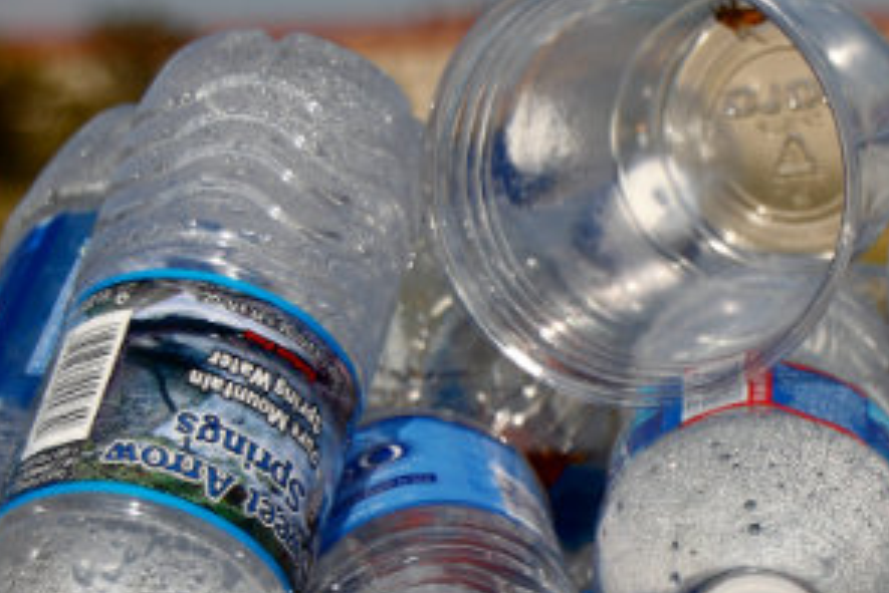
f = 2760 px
The arrowhead water bottle label at (194, 407): how wide?
1: 6.3 centimeters
2: 10.7 centimeters
3: 18.2 centimeters
1: 6.3 centimeters
Work out how far the arrowhead water bottle label at (194, 407) is from the camera's viewpoint.
1: 26.6 centimeters
2: 57.0 centimeters
3: 12.4 centimeters
4: 5.8 centimeters
2: 57.0 centimeters
Tell me the distance from the viewpoint to the plastic water bottle at (194, 407).
1: 57.0 centimeters
2: 32.0 centimeters
3: 18.0 centimeters
1: 57.0 centimeters
How long is it, the barcode on label at (76, 383)?
1: 7.9 centimeters
2: 17.2 centimeters
3: 37.5 centimeters
4: 3.6 centimeters
4: 3.6 centimeters
